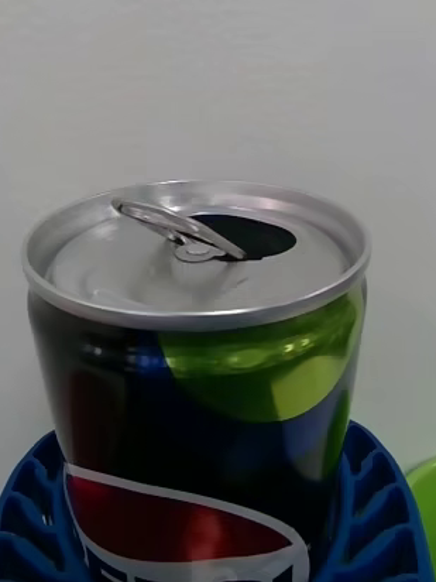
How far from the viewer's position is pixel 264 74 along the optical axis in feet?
0.571

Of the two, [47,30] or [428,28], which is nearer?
[47,30]

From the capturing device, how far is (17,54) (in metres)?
0.146

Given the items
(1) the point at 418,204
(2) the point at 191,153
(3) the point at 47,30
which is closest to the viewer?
(3) the point at 47,30

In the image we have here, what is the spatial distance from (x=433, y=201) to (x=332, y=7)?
0.090 m

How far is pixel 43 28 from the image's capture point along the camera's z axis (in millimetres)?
146

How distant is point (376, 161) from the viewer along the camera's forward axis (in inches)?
8.03

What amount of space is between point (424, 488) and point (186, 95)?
0.238 m

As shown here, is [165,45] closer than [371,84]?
Yes

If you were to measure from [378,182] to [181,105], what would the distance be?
8.4 centimetres

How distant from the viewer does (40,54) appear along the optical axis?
148mm

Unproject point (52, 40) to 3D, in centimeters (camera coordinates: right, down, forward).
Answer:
(-4.6, -7.0, 14.8)

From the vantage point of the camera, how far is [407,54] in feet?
0.624

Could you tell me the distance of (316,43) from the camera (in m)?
0.176

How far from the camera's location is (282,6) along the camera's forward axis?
0.167m

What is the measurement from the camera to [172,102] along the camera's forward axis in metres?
0.167

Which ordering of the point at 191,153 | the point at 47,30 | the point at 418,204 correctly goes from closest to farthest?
the point at 47,30, the point at 191,153, the point at 418,204

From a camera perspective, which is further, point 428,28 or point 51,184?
point 428,28

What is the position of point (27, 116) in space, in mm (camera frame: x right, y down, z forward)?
(-54, -50, 153)

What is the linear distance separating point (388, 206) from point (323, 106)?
0.052 meters

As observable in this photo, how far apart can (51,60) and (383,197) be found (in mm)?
130

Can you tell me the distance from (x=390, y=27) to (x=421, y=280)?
10.6 centimetres

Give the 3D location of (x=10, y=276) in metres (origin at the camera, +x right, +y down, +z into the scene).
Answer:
(-0.064, -0.005, 0.171)
